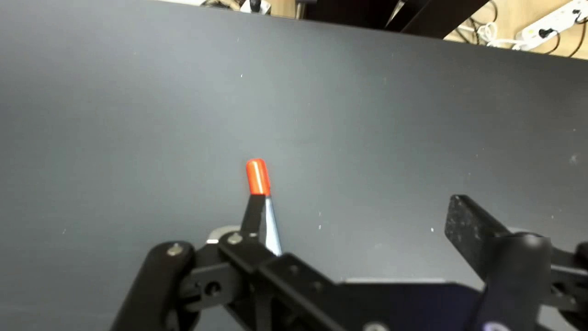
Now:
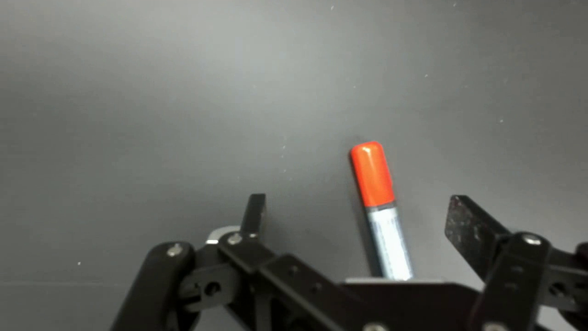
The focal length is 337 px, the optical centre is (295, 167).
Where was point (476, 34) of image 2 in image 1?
[326, 100]
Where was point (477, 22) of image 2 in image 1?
[327, 93]
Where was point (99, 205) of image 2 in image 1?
[80, 196]
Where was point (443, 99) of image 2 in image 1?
[305, 138]
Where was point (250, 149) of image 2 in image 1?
[183, 164]
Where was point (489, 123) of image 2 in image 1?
[333, 154]
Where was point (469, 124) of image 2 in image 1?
[321, 153]
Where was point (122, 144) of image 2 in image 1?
[98, 157]
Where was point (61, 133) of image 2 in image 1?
[57, 149]
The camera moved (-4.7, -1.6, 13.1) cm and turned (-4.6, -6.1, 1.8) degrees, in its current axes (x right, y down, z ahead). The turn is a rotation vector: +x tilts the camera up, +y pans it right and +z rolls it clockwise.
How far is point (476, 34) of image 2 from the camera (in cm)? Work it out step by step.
In image 1: (326, 100)
Lens distortion: small
Corrected for the turn = (326, 100) rotated by (4.6, 6.1, -1.8) degrees = (361, 68)
Shift in x = 361 − 476 = -115 px
Pixels from centre = 361 − 295 = 66 px
Depth = (focal length × move right − pixels from centre × move ahead) / shift = (337 × (-4.7) − 66 × 13.1) / (-115) = (-1583.9 − 864.6) / (-115) = -2448.5 / (-115) = 21.3 cm
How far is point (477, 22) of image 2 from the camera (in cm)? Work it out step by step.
In image 1: (327, 93)
Lens distortion: small
Corrected for the turn = (327, 93) rotated by (4.6, 6.1, -1.8) degrees = (362, 61)
Shift in x = 362 − 477 = -115 px
Pixels from centre = 362 − 295 = 67 px
Depth = (focal length × move right − pixels from centre × move ahead) / shift = (337 × (-4.7) − 67 × 13.1) / (-115) = (-1583.9 − 877.7) / (-115) = -2461.6 / (-115) = 21.4 cm
